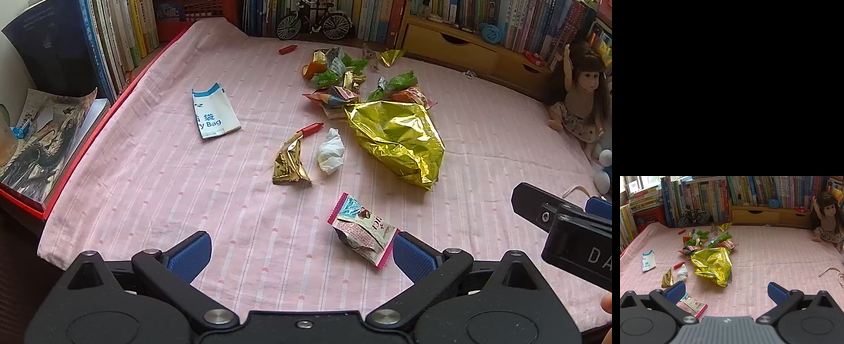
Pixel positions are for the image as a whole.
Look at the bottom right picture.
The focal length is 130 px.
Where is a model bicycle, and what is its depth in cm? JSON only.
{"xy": [693, 217], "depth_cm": 68.6}
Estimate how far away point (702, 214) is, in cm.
67.2
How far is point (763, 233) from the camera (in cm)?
58.7
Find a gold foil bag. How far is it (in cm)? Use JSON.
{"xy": [714, 265], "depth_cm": 40.6}
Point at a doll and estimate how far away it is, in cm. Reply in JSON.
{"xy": [829, 222], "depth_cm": 46.7}
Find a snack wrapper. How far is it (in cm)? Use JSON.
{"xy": [692, 305], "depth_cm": 31.0}
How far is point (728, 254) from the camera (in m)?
0.423
